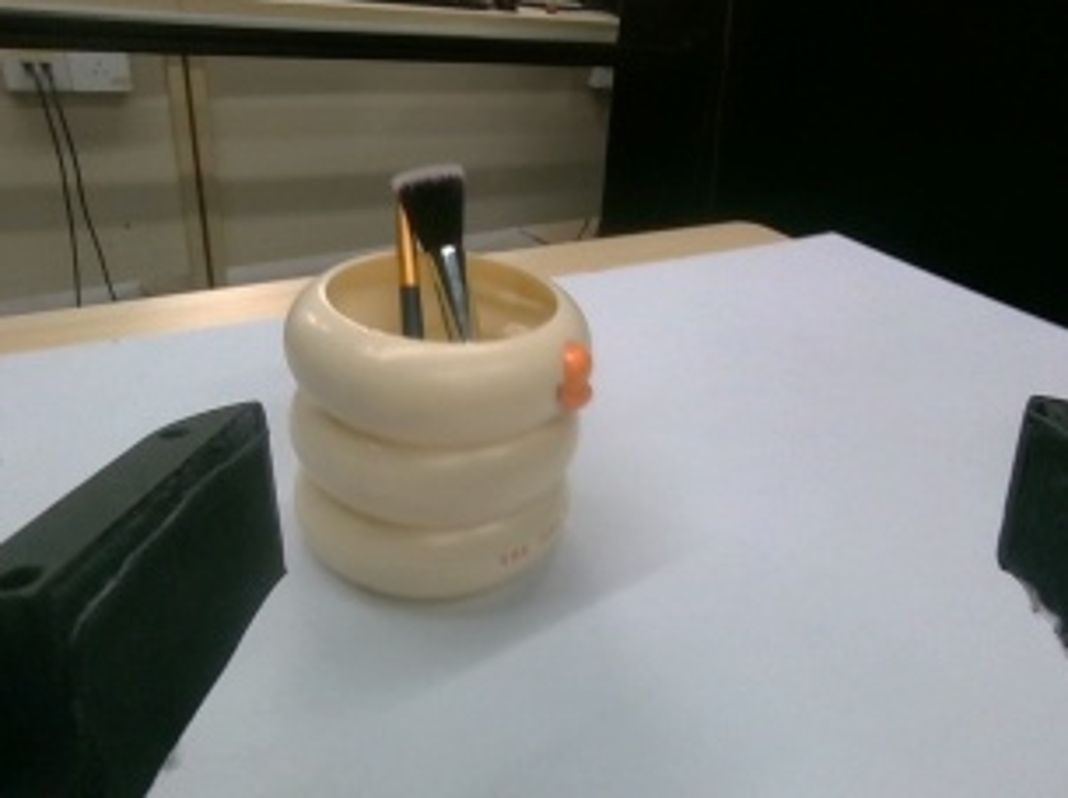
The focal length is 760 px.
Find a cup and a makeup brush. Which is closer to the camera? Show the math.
Cup: at (432, 421), depth: about 22.6 cm
Makeup brush: at (432, 187), depth: about 27.4 cm
Depths: 22.6 < 27.4
Answer: cup
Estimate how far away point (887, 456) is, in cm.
38.6
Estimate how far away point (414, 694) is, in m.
0.23
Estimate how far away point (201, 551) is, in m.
0.07
